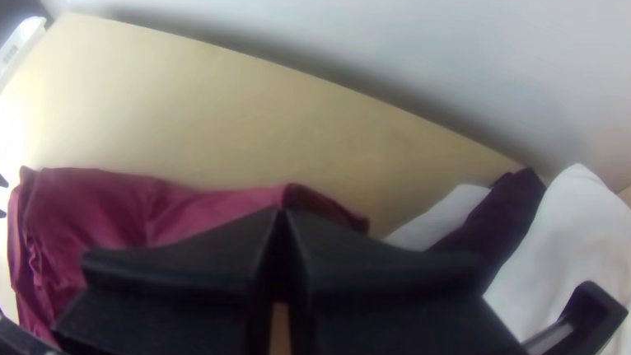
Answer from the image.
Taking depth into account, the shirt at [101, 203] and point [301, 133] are 25.5 centimetres apart.
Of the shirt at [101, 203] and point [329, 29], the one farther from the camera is point [329, 29].
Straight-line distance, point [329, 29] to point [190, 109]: 24.7 centimetres.
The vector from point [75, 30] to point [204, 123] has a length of 49.1 centimetres.
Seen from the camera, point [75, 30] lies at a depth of 40.7 centimetres.
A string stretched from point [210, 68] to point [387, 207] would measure 30.1 centimetres.
